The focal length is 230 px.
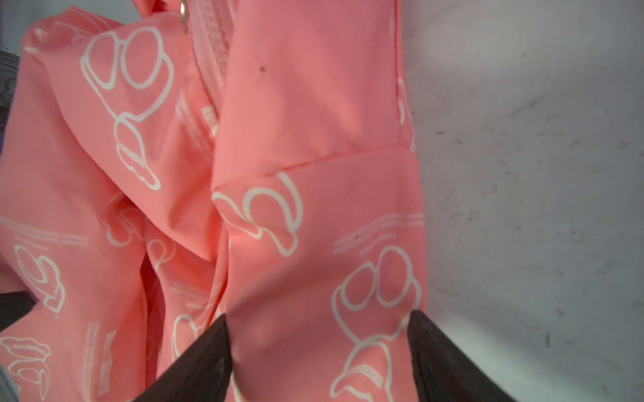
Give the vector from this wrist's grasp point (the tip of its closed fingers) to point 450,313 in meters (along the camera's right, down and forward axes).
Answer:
(0.062, 0.001, 0.012)

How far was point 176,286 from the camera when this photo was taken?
0.441 ft

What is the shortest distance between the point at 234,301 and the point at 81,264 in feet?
0.41

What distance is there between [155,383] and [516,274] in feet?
0.45

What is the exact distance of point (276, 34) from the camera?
2.42 inches

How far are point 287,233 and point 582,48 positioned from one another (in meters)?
0.13

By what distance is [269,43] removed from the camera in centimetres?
6.2

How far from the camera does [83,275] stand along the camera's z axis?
0.14 metres

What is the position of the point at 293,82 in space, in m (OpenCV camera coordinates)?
(-0.007, -0.031, 0.064)

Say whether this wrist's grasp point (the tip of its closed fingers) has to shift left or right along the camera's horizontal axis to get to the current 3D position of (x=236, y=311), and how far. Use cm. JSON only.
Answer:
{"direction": "left", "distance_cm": 3.0}

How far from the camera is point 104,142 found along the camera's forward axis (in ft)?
0.35

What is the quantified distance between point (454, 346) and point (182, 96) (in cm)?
13.0

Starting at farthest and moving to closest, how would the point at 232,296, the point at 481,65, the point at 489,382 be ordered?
the point at 481,65, the point at 232,296, the point at 489,382

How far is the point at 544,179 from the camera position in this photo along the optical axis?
0.09m

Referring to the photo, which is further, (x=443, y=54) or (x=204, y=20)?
(x=443, y=54)

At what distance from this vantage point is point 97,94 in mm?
99

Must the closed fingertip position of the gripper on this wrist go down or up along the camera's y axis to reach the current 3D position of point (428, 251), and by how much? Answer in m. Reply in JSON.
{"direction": "up", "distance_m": 0.026}

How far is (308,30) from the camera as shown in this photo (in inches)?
2.48

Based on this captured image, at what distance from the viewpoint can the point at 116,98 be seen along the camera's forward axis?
0.10 metres

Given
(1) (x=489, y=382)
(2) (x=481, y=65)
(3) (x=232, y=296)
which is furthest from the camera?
(2) (x=481, y=65)

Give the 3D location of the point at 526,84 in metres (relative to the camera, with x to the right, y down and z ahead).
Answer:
(0.087, -0.044, 0.094)

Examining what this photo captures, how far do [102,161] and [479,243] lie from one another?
0.18 m

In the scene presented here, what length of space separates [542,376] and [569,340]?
0.02 meters

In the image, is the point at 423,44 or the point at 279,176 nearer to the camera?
the point at 279,176

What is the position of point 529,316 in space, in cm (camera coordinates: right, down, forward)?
(8.9, 4.7, 9.5)

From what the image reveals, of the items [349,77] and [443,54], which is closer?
[349,77]

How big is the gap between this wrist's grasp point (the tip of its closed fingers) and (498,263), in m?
0.08
